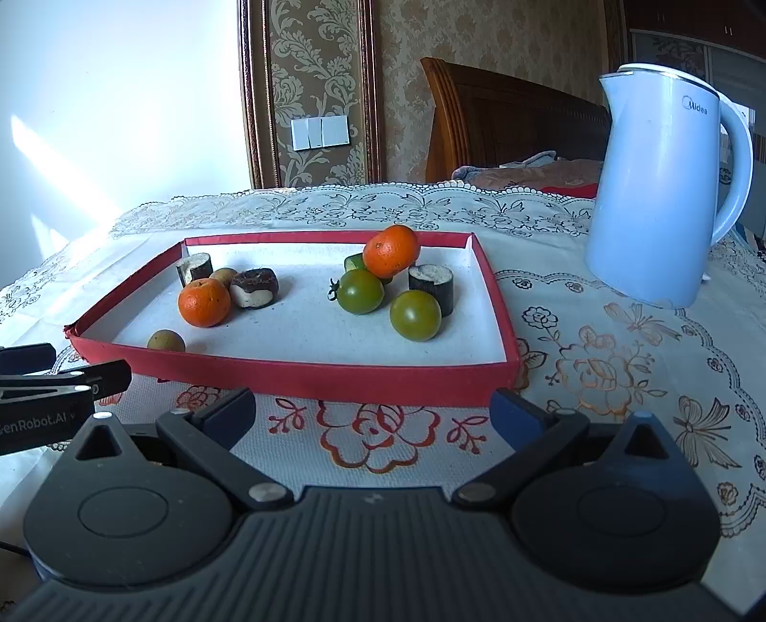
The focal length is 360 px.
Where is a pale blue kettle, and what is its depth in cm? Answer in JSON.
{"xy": [655, 225], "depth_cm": 24.5}
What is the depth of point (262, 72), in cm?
73.4
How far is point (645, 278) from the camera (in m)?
0.265
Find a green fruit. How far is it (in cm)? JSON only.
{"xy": [416, 314], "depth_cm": 22.3}
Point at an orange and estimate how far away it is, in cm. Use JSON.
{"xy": [203, 301], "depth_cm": 24.7}
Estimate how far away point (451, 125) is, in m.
1.052
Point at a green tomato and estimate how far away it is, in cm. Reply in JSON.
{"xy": [357, 292], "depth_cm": 25.0}
